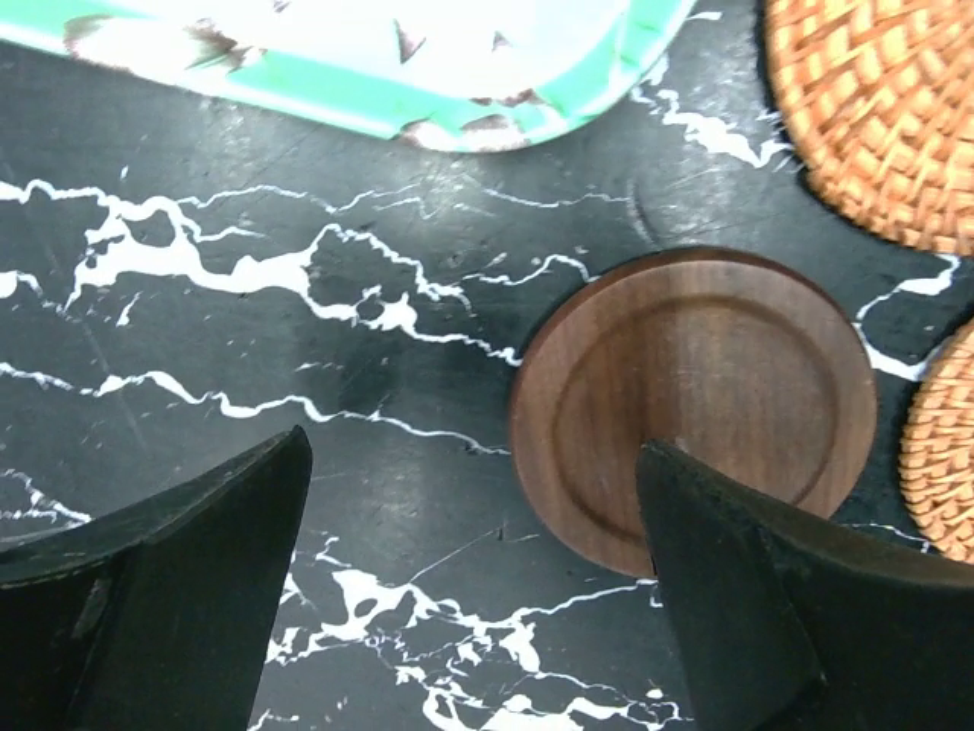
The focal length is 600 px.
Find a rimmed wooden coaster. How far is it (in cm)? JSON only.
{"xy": [711, 351], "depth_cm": 14.3}
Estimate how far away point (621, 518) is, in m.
0.16
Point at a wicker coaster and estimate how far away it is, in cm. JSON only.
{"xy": [871, 75], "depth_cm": 12.1}
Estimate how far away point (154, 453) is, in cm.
17.1
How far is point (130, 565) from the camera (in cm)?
7.4
